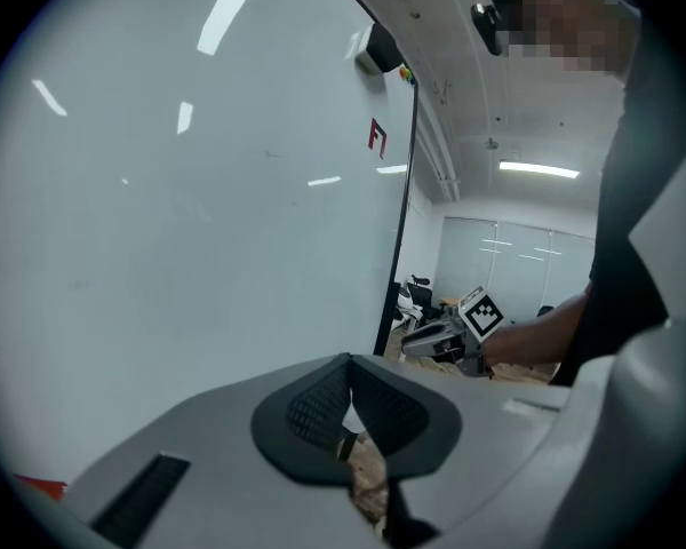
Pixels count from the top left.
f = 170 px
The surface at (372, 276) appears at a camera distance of 0.311 m.
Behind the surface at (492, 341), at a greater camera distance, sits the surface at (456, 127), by 1.630 m.
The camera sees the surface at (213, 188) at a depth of 0.103 m.
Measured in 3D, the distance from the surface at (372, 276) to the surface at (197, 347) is 0.270 m.
